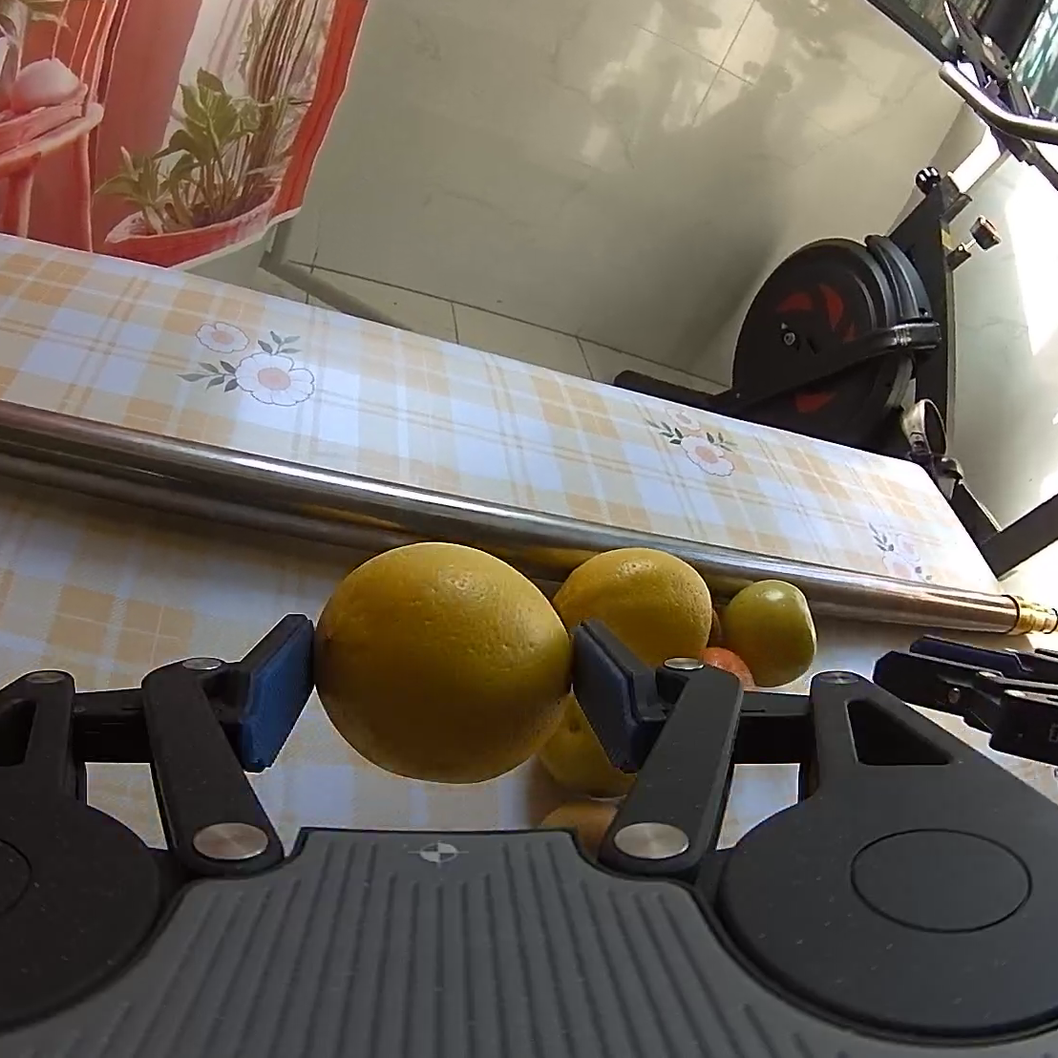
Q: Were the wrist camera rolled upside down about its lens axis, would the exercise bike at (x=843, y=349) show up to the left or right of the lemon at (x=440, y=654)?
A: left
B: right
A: A
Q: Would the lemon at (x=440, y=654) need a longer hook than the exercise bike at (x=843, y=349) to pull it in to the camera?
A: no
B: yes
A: A
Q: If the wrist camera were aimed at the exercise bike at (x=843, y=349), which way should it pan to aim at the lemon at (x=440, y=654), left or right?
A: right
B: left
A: B
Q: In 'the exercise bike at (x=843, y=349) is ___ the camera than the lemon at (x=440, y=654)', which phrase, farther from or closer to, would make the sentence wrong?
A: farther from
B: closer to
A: B
